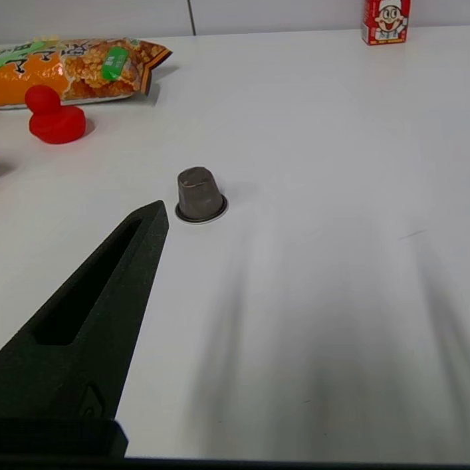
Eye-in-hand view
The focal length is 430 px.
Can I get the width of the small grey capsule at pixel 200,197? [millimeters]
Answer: 32mm.
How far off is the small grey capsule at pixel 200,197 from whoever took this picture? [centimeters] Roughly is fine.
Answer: 28cm.
